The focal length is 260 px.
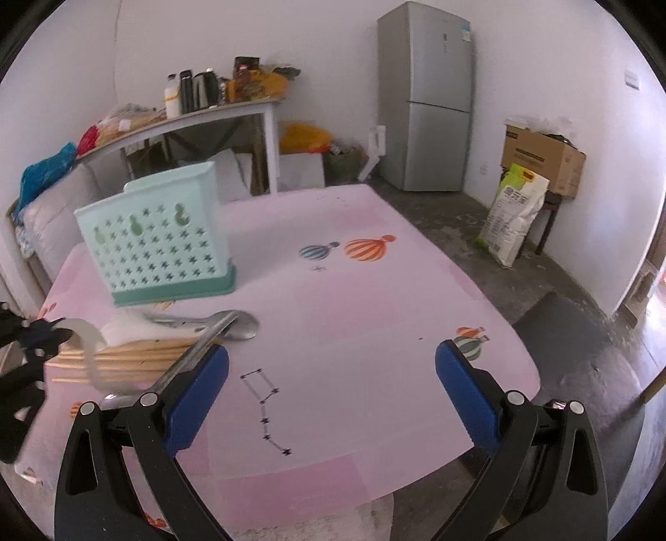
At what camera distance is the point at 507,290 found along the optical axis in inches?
38.97

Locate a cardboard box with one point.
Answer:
(540, 158)

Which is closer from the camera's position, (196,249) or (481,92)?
(196,249)

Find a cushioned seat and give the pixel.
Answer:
[41, 225]

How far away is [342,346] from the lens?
0.23 metres

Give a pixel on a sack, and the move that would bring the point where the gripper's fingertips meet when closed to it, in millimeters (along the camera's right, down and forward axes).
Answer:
(512,217), offset (913, -326, 891)

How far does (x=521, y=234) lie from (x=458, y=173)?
3.581 feet

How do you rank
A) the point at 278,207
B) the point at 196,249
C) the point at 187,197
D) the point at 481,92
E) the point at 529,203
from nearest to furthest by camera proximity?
the point at 187,197
the point at 196,249
the point at 278,207
the point at 529,203
the point at 481,92

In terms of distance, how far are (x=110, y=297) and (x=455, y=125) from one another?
7.279ft

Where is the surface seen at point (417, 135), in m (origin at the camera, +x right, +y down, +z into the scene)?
(0.647, -1.030, 1.608)

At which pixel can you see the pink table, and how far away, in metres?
(374, 299), 0.275 metres

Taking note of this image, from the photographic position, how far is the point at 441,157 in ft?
5.73

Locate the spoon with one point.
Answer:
(89, 353)

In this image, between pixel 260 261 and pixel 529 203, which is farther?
pixel 529 203

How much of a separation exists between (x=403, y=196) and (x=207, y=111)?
1.51 meters

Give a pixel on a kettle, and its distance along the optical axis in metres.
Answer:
(199, 103), 0.856 metres

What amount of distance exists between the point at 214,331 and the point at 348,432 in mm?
150

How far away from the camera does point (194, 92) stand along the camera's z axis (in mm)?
793

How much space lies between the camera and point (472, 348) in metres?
0.21

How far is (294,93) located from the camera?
1757mm

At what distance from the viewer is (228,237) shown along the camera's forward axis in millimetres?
394

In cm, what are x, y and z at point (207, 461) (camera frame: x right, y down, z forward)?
(-8.7, 13.4, 13.1)

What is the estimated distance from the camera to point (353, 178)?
6.789 feet
